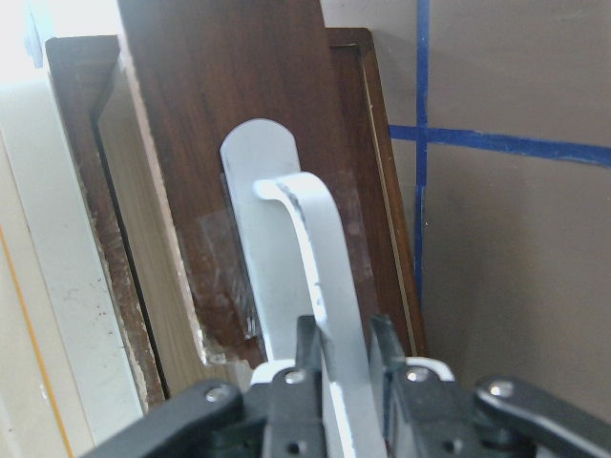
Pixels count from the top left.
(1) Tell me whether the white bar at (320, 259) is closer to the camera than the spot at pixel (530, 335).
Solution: yes
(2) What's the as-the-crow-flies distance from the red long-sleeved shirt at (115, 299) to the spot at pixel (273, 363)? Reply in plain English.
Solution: No red long-sleeved shirt in view, so I can't say.
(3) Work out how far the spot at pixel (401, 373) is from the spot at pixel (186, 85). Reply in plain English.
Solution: The distance is about 10.9 cm.
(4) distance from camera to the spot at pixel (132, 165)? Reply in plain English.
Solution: Approximately 24.0 cm.
